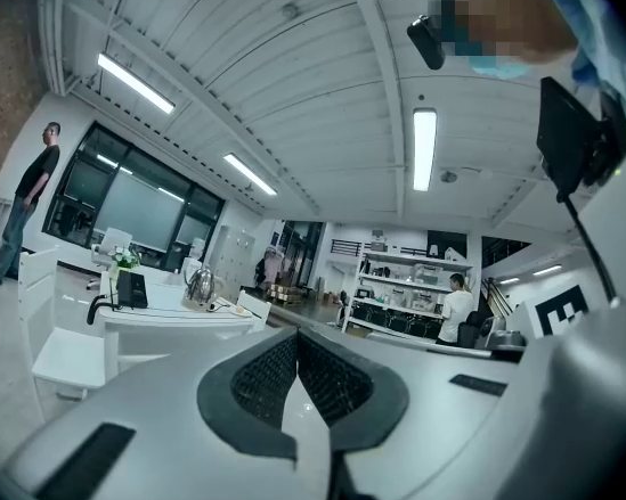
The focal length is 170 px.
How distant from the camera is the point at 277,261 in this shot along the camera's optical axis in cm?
541.5

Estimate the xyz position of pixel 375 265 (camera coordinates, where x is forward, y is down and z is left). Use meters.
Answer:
(3.214, 0.304, -1.183)

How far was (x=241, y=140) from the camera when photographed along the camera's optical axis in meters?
2.016

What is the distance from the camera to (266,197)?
14.009 feet

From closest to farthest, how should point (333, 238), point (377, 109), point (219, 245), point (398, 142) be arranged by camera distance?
point (377, 109) < point (398, 142) < point (219, 245) < point (333, 238)

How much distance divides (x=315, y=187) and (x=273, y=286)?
2.903m

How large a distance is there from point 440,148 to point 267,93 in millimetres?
2030

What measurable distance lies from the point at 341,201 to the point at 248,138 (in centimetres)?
214.5

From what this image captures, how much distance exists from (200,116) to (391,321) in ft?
14.096

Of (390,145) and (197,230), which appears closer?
(390,145)

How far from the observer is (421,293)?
249.1cm

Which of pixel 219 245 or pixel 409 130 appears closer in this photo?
pixel 409 130

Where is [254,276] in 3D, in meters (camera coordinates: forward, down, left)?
(4.993, 0.803, 1.735)

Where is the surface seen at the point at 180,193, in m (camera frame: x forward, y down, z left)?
(3.170, -1.295, 2.986)

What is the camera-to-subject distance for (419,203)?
2.830 metres

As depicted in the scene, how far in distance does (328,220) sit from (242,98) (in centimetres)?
305.3

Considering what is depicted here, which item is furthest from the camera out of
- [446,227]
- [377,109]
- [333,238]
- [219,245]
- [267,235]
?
[333,238]

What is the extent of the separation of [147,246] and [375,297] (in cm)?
458.7

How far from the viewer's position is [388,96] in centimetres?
115.8

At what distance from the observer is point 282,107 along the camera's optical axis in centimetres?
162.0

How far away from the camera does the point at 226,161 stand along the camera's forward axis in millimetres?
2926

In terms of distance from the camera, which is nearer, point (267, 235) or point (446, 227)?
point (446, 227)

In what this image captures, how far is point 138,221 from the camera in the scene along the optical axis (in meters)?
2.469
